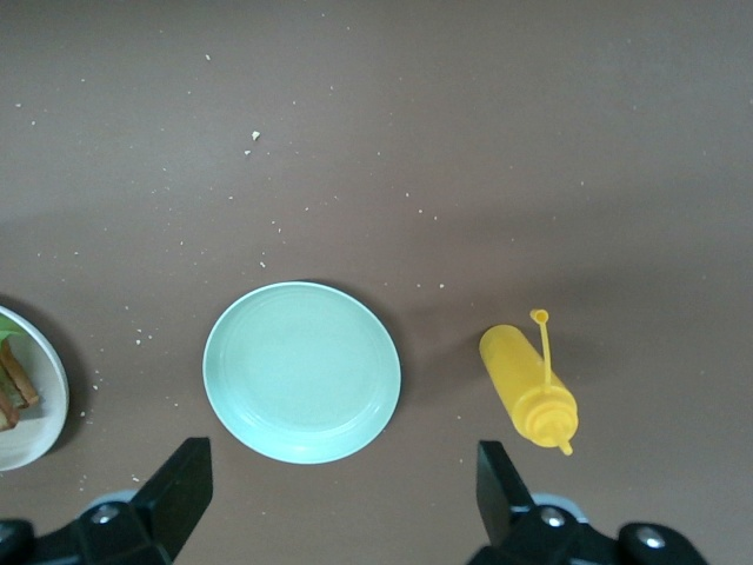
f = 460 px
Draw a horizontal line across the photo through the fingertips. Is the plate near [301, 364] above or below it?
Above
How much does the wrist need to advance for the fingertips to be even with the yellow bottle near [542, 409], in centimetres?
15.7 cm
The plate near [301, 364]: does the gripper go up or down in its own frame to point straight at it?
Down
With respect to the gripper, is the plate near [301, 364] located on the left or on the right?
Left
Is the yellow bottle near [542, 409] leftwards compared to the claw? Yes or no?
No
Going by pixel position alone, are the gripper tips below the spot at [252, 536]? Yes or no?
No
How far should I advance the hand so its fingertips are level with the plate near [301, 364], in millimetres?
305 mm
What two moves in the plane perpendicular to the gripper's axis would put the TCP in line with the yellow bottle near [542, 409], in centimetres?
13.0 cm right and 4.8 cm down
